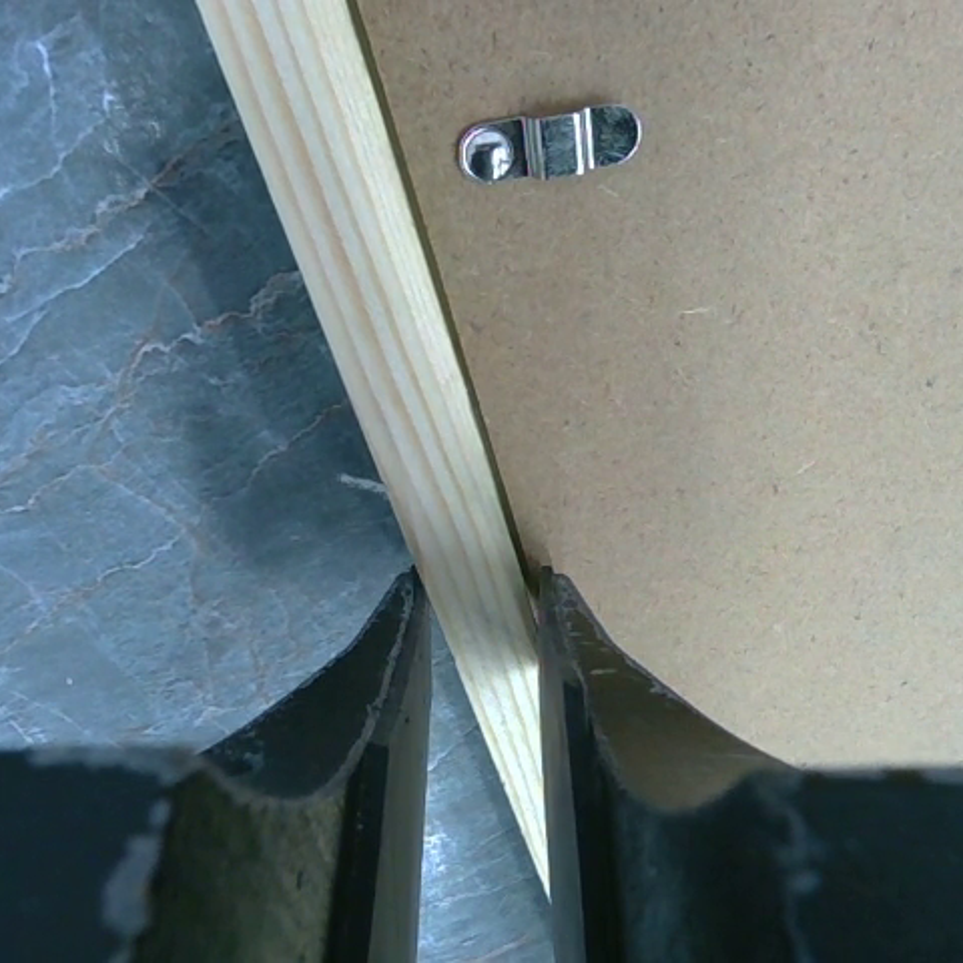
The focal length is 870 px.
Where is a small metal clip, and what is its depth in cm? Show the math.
Location: (558, 145)
Edge pixels: (459, 158), (638, 133)
Apparent span = sqrt((638 - 459)^2 + (158 - 133)^2) = 181 px
True span ≈ 2.6 cm
Distance from the camera = focal length * true span / apparent span = 870 * 2.6 / 181 = 12.5 cm
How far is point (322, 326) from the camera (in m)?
0.131
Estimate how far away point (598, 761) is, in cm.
7.5
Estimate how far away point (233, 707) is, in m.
0.166
